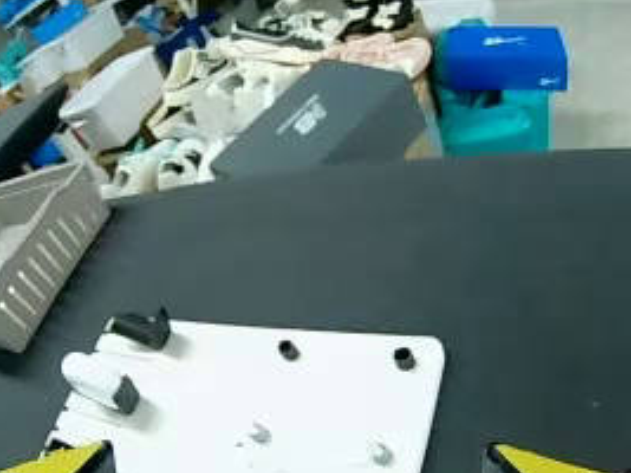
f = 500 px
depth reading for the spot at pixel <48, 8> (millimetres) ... 3761
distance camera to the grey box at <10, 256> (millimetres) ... 456
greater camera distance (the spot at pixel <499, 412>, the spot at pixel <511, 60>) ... spot at pixel <511, 60>
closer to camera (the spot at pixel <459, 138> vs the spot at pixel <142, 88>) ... spot at pixel <459, 138>
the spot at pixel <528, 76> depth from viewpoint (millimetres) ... 1164
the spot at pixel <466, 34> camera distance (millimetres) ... 1253
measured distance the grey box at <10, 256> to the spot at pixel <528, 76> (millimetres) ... 1203
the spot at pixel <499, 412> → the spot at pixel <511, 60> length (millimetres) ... 1123
